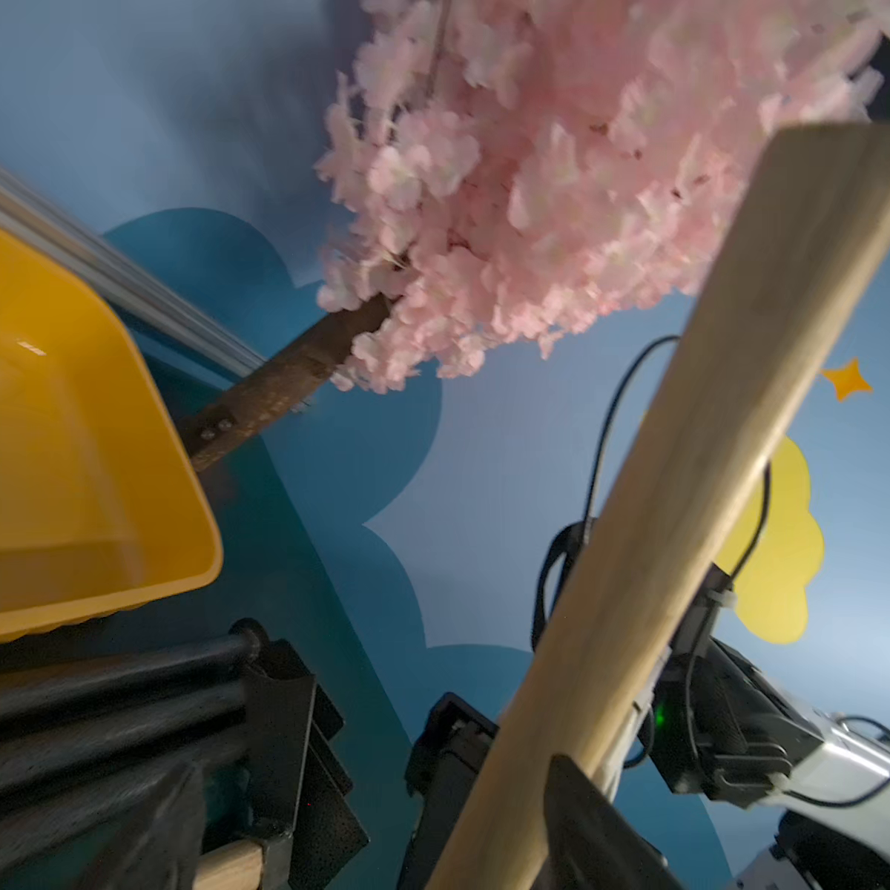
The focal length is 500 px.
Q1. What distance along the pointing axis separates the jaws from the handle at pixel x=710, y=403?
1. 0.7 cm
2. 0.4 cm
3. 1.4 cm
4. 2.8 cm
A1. 4

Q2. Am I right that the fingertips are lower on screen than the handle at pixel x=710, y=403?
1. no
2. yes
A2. 2

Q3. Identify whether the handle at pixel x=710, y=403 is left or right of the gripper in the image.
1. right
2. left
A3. 1

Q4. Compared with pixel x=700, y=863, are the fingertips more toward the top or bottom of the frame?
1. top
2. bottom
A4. 1

